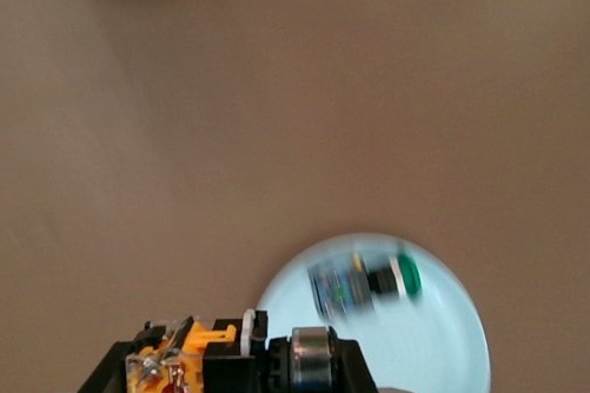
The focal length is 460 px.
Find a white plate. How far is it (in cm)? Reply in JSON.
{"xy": [422, 344], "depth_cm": 35.4}
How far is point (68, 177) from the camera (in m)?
0.36
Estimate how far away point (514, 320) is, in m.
0.36
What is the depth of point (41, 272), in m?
0.35
